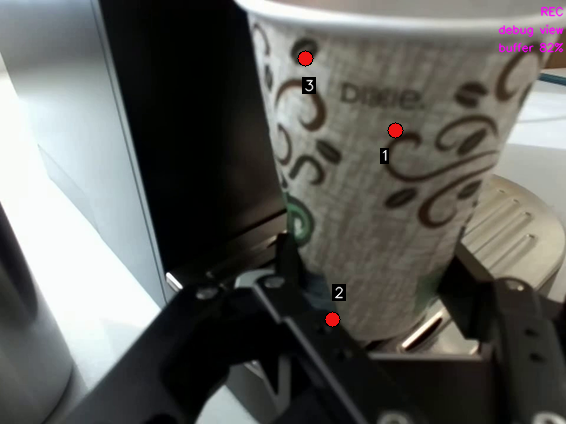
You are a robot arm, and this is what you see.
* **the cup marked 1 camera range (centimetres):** 9.1
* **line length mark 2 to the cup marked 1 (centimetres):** 4.4
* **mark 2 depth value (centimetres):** 9.9
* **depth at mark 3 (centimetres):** 8.8
